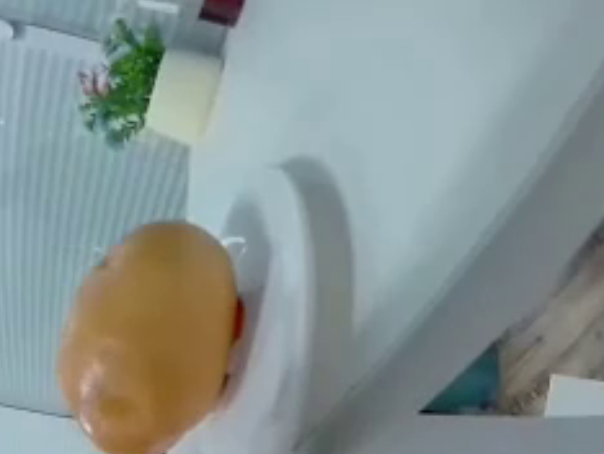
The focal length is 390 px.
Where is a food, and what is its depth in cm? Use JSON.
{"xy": [153, 315], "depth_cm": 12.1}
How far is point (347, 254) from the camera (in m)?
0.11
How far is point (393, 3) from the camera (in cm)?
10.2
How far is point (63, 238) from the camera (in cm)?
73.8
